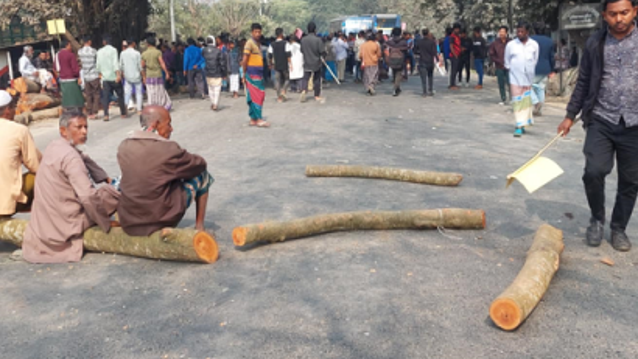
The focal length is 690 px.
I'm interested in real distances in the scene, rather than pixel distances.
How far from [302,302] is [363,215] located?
1.48 meters

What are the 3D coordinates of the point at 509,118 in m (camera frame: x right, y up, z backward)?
(3.59, 1.15, -13.04)

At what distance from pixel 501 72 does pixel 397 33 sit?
3.10 meters

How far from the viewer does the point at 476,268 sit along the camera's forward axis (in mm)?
4921

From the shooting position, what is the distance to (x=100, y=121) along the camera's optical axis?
14647mm

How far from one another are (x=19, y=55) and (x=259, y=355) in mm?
20086

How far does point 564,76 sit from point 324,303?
15264mm

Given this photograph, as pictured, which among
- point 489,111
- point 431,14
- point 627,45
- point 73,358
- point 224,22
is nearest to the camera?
point 73,358

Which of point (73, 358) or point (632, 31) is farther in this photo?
point (632, 31)

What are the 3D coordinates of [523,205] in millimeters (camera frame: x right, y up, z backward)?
(1928, -246, -6563)

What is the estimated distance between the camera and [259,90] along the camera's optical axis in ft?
40.5

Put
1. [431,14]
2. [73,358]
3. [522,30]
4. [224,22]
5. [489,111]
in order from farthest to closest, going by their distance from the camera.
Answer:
1. [224,22]
2. [431,14]
3. [489,111]
4. [522,30]
5. [73,358]

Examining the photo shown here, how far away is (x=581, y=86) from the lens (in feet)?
17.5

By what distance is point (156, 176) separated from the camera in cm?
503

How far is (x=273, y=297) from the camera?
450cm

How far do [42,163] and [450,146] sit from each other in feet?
19.9

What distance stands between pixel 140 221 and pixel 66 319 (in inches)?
41.0

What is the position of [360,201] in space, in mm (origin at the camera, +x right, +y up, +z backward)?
(407, -214, -6849)

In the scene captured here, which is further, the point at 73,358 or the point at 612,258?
the point at 612,258

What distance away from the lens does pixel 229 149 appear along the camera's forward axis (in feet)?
33.9

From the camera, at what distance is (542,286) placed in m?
4.17

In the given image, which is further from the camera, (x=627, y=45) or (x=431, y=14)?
(x=431, y=14)

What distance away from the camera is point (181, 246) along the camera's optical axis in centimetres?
506
